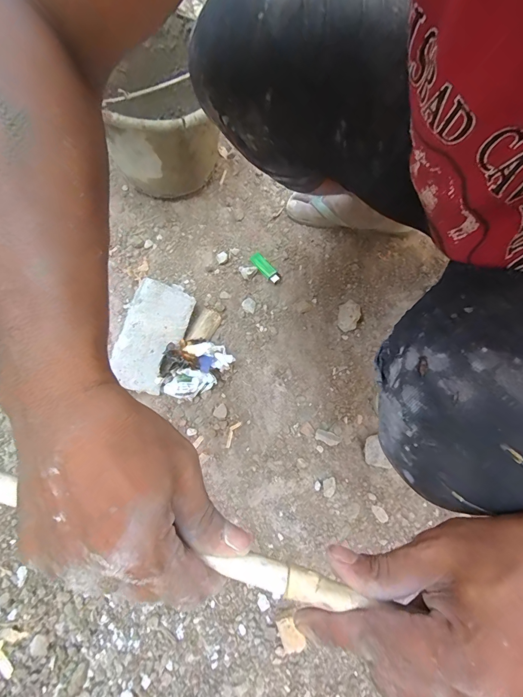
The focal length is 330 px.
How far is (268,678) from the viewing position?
50.6 cm

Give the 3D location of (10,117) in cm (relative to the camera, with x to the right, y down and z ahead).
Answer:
(-12.8, -11.8, 16.9)

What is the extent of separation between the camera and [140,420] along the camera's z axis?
0.578ft

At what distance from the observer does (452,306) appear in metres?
0.25

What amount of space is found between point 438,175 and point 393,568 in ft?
0.98

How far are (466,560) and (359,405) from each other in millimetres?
442

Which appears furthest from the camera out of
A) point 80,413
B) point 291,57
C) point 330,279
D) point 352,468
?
point 330,279

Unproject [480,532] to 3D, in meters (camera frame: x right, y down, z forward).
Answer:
(0.119, 0.100, 0.180)

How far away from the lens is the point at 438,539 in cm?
18.4

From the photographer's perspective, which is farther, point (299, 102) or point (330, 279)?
point (330, 279)

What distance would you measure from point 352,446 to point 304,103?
510 millimetres

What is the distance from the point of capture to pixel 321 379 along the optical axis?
0.62m

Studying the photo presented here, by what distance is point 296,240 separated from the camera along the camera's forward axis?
2.311 feet

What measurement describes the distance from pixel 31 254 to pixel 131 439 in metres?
0.11

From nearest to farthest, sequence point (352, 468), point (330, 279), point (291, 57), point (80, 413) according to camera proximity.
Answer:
point (80, 413) < point (291, 57) < point (352, 468) < point (330, 279)

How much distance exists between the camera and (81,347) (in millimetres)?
170

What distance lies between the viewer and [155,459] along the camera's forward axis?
167 mm

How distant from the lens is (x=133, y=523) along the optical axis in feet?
0.49

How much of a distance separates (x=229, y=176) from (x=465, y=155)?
0.61m

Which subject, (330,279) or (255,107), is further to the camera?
(330,279)

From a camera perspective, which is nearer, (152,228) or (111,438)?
(111,438)

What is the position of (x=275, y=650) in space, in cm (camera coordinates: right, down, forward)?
(2.2, 46.5, 51.2)

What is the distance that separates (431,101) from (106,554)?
328mm
